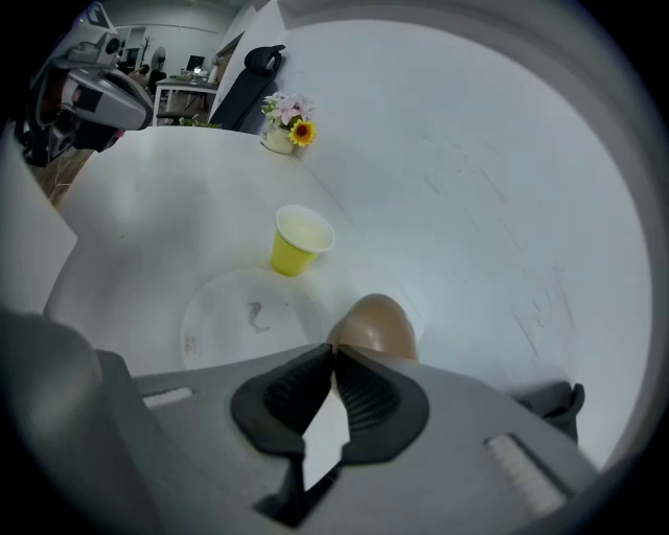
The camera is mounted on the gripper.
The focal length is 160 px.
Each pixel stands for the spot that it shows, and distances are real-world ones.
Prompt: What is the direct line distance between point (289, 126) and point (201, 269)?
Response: 45.3 centimetres

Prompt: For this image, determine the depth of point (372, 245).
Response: 38.3 centimetres

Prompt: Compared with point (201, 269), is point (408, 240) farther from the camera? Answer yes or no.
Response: Yes

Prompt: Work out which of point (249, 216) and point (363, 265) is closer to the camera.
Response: Point (249, 216)

